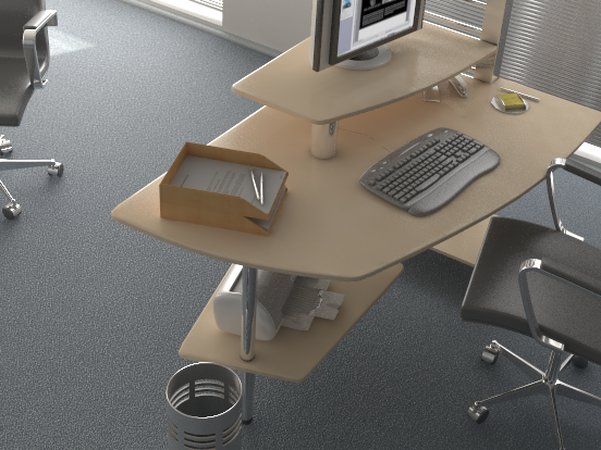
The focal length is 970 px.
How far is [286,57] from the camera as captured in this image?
319 centimetres

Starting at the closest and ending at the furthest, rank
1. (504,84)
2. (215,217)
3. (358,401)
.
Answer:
(215,217), (358,401), (504,84)

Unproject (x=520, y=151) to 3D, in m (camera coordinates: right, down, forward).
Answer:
(0.72, -0.24, 3.09)

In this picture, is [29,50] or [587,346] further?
[29,50]

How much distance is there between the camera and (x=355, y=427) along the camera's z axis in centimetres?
310

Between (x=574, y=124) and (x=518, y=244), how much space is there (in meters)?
0.54

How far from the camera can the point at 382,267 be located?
2595mm

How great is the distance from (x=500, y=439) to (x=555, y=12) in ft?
6.59

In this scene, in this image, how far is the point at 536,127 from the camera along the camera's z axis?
3.22 metres

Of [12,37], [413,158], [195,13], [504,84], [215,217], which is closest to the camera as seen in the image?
[215,217]

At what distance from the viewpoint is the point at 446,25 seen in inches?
177

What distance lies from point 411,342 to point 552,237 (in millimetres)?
671

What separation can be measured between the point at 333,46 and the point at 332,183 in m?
0.44

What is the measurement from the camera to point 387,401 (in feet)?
10.5

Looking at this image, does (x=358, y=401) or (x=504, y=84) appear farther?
(x=504, y=84)

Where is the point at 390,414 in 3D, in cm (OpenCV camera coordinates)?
(29, 61, 315)

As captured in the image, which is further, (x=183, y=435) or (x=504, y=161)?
(x=504, y=161)

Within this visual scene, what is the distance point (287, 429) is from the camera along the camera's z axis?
3083 millimetres

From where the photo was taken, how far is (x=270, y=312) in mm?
2938

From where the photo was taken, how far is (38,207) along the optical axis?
12.9ft

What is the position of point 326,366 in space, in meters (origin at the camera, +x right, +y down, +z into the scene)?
(0.09, 0.48, 3.31)

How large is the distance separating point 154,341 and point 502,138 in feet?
4.49

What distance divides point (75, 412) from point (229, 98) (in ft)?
6.66
